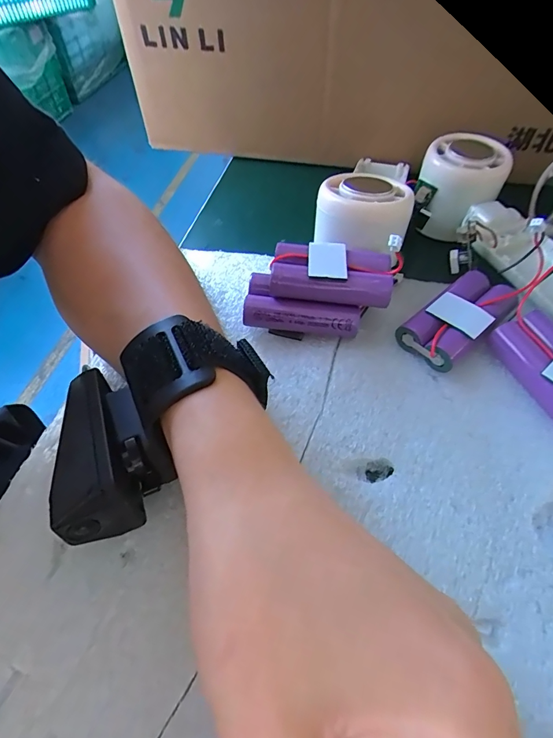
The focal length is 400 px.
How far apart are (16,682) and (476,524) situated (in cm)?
18.8

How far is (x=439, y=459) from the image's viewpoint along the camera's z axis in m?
0.191

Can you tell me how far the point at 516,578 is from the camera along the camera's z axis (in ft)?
0.528

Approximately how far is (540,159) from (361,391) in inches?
10.95

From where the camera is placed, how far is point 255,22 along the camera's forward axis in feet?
1.541

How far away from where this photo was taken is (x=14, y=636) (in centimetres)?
14.9

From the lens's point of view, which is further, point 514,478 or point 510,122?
point 510,122

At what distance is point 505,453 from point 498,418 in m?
0.018

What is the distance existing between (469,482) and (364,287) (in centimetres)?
11.0

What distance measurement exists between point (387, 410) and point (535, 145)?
27.2 centimetres

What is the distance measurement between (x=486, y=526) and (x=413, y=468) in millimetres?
37

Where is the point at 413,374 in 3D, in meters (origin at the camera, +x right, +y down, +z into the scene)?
(0.076, 0.003, 0.220)

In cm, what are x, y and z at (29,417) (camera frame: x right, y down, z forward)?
(-22.7, 4.4, 36.4)

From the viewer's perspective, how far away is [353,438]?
19.6 centimetres

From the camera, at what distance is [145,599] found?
6.11 inches

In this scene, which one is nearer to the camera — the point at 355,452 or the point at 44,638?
the point at 44,638

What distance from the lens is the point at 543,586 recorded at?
0.158m

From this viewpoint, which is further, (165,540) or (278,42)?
(278,42)

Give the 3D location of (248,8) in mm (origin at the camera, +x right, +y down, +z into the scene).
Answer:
(-33, -428, 472)

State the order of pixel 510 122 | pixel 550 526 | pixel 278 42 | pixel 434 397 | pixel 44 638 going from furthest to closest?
pixel 278 42 → pixel 510 122 → pixel 434 397 → pixel 550 526 → pixel 44 638

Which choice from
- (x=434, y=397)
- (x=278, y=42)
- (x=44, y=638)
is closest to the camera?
(x=44, y=638)

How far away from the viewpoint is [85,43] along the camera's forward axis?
192.9cm

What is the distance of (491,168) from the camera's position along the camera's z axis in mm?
265
